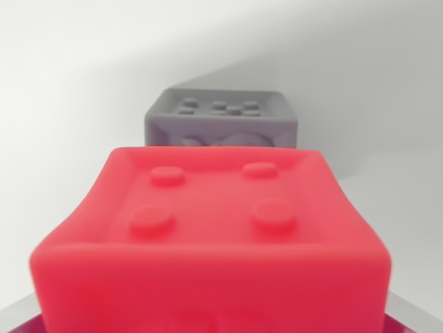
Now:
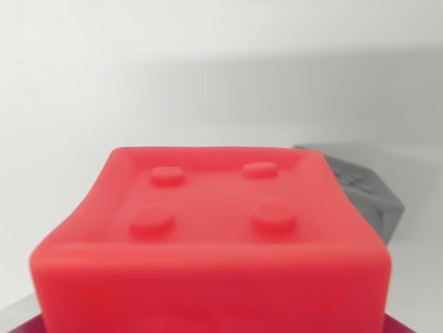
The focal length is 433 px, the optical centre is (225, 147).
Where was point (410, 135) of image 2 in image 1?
[313, 28]
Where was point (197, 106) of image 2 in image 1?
[22, 74]
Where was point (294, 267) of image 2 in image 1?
moved
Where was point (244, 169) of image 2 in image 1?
moved
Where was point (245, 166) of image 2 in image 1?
moved
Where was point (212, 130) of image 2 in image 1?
[53, 99]
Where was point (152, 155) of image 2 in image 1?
moved
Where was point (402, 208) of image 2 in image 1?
[293, 123]
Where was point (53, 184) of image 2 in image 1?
out of view
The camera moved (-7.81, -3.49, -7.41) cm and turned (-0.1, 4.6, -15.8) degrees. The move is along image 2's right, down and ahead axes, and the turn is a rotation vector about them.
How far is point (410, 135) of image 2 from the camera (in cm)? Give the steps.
Match in image 1: (313, 28)
Lens distortion: small
Without the rotation = (313, 28) rotated by (0.1, -4.6, 15.8) degrees = (306, 52)
Parallax in x = 306 - 410 = -104 px
Pixels from centre = 306 - 225 = 81 px
Depth = (focal length * move right - pixels from centre * move ahead) / parallax = (433 * (-7.81) - 81 * (-7.41)) / (-104) = (-3381.73 - (-600.21)) / (-104) = -2781.52 / (-104) = 26.7 cm
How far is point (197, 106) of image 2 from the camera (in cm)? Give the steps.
Match in image 1: (22, 74)
Lens distortion: small
Without the rotation = (22, 74) rotated by (0.1, -4.6, 15.8) degrees = (8, 11)
Parallax in x = 8 - 197 = -189 px
Pixels from centre = 8 - 225 = -217 px
Depth = (focal length * move right - pixels from centre * move ahead) / parallax = (433 * (-7.81) - (-217) * (-7.41)) / (-189) = (-3381.73 - 1607.97) / (-189) = -4989.7 / (-189) = 26.4 cm
